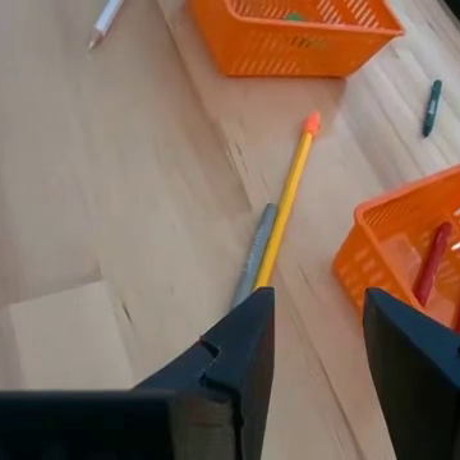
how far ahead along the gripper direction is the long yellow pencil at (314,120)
22.0cm
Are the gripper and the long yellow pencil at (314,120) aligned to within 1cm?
nope
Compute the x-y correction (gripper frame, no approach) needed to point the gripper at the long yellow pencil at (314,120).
1.0cm right, then 2.5cm up
